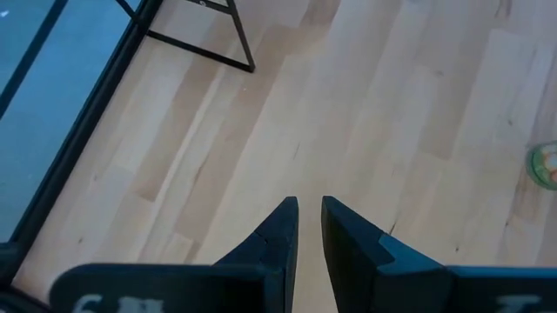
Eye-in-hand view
Depth reading at the green-and-yellow can near x=542, y=153? I need it in mm. A rough figure will do. Just the number.

369

hmm, the green-and-yellow can near x=542, y=153... left of my hand or right?

right

